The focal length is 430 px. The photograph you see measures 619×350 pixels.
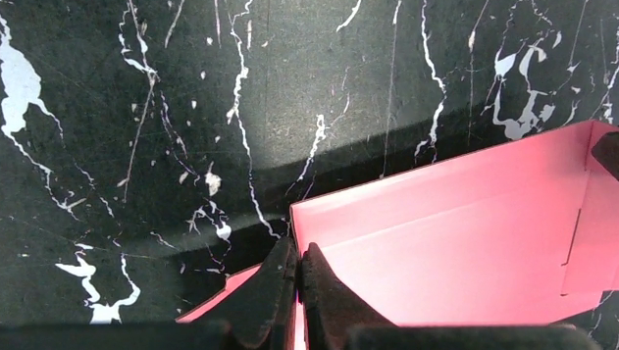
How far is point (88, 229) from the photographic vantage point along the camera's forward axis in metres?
0.156

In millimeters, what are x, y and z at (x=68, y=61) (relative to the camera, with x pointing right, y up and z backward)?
(-75, 35, -132)

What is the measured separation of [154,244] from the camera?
16.5 centimetres

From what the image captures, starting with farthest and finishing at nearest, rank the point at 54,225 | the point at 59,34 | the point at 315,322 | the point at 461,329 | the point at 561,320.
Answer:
the point at 561,320 > the point at 54,225 > the point at 59,34 > the point at 315,322 > the point at 461,329

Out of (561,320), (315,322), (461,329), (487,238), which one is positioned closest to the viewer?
(461,329)

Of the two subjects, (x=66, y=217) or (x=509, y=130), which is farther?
(x=509, y=130)

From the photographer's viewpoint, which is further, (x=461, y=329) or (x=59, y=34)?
(x=59, y=34)

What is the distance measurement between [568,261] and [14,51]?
23.9cm

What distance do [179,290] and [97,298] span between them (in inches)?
1.26

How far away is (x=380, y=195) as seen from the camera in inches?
6.17

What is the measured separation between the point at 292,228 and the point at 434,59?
0.083 m

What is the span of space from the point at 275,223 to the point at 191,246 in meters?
0.035

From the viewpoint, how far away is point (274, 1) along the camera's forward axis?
14.1cm

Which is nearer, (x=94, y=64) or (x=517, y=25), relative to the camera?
(x=94, y=64)

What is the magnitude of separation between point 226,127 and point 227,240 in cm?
4.8

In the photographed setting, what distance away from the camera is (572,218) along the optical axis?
0.613 ft

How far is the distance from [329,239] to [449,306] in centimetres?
8.0

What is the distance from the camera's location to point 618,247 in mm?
189

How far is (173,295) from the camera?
0.578 feet

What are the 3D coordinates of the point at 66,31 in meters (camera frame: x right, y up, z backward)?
(-0.074, 0.043, -0.129)

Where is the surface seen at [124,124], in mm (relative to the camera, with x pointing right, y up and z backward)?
(-63, 17, -144)

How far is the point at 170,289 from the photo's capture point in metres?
0.175

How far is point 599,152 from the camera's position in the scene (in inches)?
6.02
